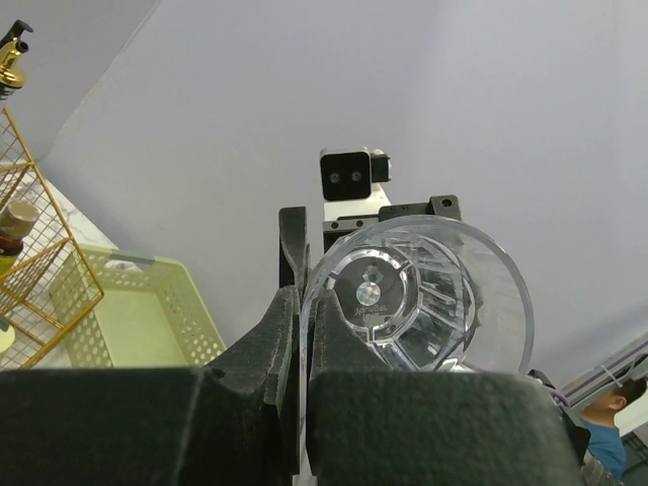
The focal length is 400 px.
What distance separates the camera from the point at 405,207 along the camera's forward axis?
0.318 meters

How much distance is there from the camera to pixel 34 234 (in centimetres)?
62.8

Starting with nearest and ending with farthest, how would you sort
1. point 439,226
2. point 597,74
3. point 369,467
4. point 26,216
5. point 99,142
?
point 369,467
point 439,226
point 26,216
point 597,74
point 99,142

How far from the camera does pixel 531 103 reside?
64.5 centimetres

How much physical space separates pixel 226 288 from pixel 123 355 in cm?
24.3

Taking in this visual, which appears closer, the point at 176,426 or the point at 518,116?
the point at 176,426

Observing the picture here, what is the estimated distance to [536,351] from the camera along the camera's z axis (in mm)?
751

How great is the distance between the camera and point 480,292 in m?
0.154

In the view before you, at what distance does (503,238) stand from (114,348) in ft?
2.187

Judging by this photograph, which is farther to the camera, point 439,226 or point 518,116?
point 518,116

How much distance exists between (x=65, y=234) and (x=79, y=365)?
278 millimetres

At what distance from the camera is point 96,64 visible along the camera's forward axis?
2.257ft

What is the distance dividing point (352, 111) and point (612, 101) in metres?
0.416

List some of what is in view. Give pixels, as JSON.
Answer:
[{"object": "glass", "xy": [415, 294]}]

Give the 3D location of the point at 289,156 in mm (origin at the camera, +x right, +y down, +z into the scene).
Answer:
(-70, -166, 721)

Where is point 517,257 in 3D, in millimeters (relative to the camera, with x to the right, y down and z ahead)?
(343, 18, 711)

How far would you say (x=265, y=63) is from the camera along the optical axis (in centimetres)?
68.6

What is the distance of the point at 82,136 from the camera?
75.7 centimetres
